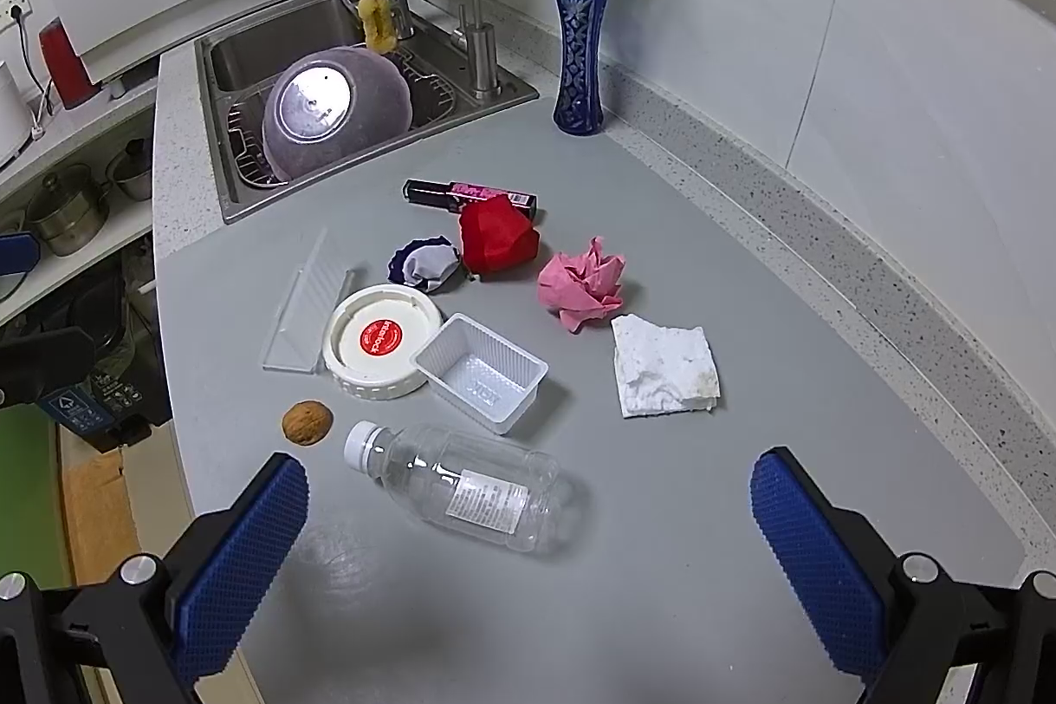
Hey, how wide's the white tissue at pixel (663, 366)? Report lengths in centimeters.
approximately 7.1cm
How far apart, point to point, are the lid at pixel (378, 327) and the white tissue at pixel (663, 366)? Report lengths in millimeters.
approximately 215mm
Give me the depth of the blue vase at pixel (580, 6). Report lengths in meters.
approximately 0.449m
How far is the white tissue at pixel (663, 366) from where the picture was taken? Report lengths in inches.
approximately 14.2in
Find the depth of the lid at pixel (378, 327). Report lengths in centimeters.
approximately 40.3cm
